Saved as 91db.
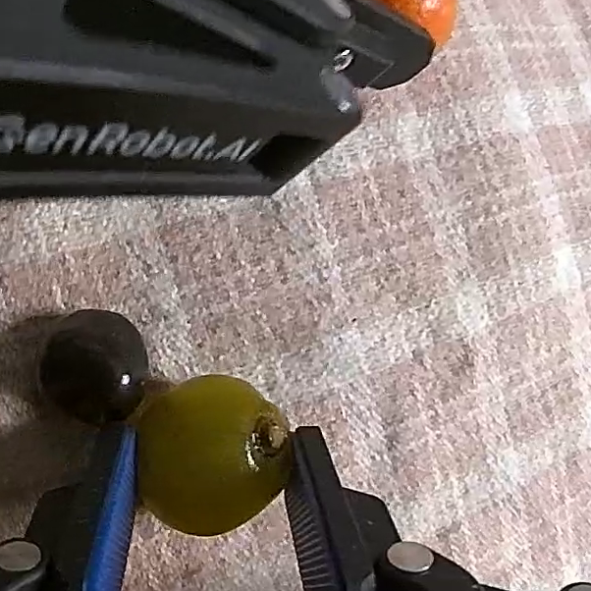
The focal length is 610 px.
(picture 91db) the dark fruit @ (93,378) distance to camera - 5 in
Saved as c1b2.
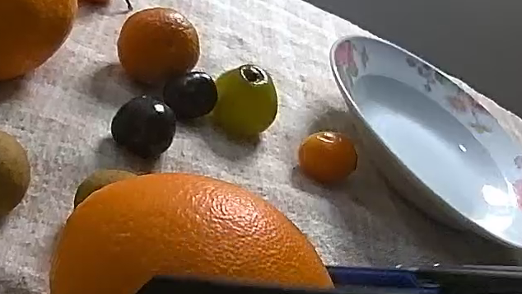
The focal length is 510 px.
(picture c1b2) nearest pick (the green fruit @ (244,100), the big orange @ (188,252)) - The big orange
